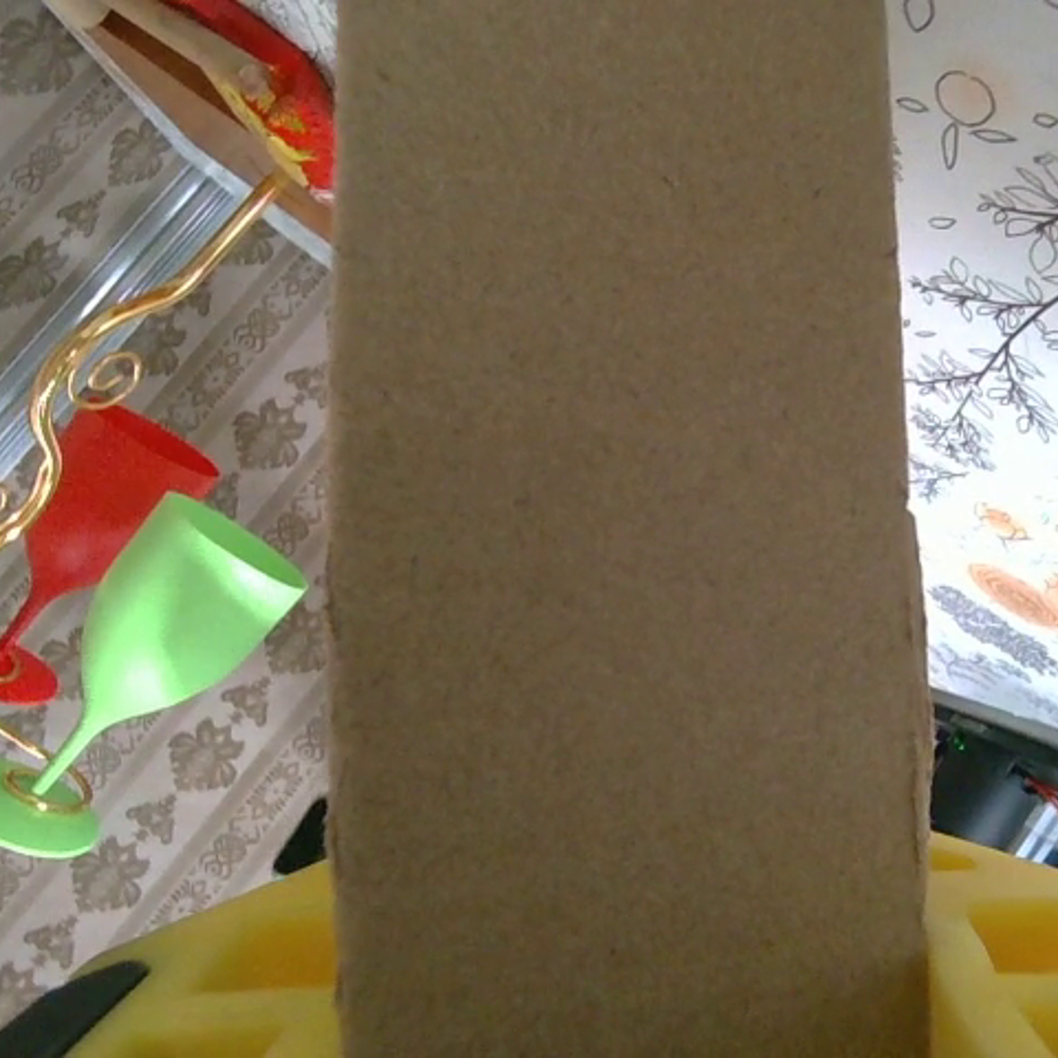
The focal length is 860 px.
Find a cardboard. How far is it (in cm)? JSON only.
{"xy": [633, 699], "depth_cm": 6.0}
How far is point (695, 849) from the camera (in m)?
0.060
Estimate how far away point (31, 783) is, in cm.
42.7
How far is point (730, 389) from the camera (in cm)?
6.2
